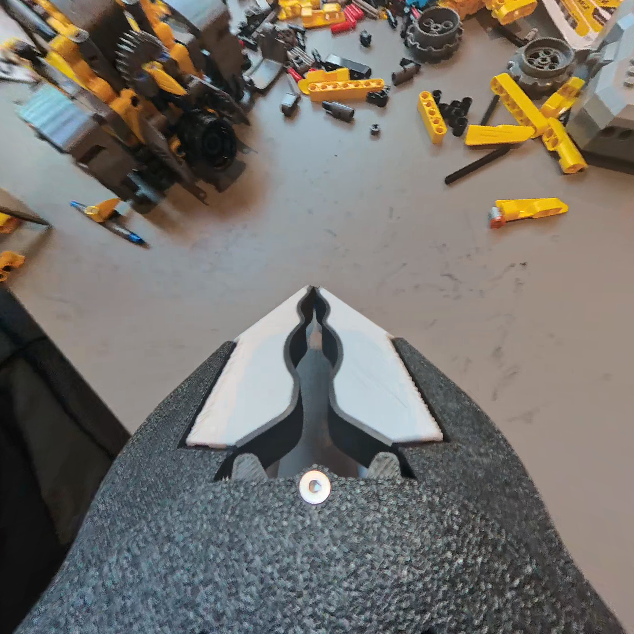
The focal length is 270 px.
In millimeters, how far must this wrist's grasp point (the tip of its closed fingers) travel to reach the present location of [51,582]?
405

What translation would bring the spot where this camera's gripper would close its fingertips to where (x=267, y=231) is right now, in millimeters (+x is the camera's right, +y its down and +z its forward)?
(-33, -45, 29)

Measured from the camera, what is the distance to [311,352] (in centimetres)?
15.6

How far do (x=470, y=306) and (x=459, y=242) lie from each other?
1.62 inches

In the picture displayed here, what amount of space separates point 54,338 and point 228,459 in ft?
0.643

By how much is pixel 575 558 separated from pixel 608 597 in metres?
0.016

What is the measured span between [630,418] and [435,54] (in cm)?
26.1

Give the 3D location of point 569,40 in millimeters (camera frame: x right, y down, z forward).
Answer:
(175, -192, 184)

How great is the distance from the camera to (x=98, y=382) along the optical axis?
16.7cm

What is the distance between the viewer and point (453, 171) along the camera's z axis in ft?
0.581

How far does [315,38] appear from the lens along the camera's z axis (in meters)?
0.226

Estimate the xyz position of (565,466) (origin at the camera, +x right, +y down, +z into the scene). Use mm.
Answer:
(119, 71, 127)

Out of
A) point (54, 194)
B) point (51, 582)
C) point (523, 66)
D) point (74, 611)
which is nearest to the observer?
point (74, 611)

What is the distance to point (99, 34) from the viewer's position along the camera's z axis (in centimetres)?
13.6

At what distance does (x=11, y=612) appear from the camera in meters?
0.253

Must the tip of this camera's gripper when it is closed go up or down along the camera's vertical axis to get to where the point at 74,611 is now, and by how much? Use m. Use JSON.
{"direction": "down", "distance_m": 0.056}

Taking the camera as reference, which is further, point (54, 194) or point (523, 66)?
point (54, 194)

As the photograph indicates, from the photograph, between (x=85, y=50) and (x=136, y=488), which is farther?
(x=85, y=50)

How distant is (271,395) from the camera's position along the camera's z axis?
0.075 m

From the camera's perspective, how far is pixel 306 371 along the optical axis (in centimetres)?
15.4

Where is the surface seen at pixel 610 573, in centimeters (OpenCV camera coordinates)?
(12.7, 11.1, 11.5)

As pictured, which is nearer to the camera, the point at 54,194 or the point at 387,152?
the point at 387,152

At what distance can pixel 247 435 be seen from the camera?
0.213ft

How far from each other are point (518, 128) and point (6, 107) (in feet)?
1.417

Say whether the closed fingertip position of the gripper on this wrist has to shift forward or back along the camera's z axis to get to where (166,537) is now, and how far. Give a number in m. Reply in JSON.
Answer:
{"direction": "back", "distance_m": 0.108}

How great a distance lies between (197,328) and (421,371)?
0.139 metres

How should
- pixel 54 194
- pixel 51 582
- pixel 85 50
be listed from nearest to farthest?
pixel 85 50 < pixel 54 194 < pixel 51 582
